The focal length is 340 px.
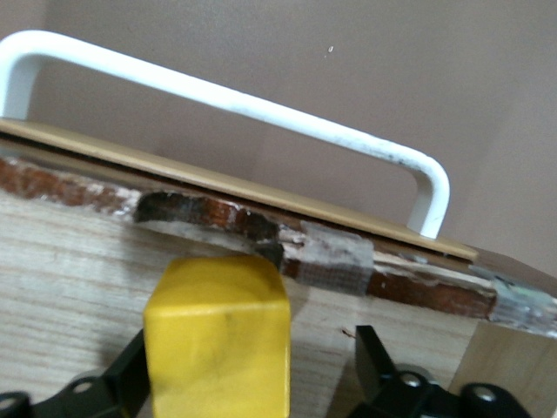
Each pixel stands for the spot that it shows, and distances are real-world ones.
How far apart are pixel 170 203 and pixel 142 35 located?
198mm

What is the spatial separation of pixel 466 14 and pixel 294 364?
279mm

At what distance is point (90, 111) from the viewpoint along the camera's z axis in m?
0.244

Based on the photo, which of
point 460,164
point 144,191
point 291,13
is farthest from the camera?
point 460,164

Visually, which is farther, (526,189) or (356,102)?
(526,189)

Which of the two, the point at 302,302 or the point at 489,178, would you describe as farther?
the point at 489,178

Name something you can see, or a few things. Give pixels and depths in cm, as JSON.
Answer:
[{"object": "handle", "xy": [226, 100], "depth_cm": 11.2}, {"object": "block", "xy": [218, 339], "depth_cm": 11.3}, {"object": "drawer floor", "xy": [70, 288], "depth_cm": 15.3}]

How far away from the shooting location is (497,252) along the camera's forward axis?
1.012 feet

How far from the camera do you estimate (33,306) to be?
0.504 feet

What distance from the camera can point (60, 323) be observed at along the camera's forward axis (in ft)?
0.515

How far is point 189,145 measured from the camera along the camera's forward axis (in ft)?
0.842

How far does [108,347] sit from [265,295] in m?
0.098

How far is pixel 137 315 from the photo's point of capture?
0.524ft

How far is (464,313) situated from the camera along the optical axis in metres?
0.100

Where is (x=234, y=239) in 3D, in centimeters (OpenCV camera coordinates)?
(-1.4, 0.9, 10.5)

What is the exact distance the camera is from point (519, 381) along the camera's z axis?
0.513ft

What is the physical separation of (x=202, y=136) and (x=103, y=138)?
2.88 inches

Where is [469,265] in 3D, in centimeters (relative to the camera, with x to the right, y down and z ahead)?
(6.8, 2.0, 12.0)
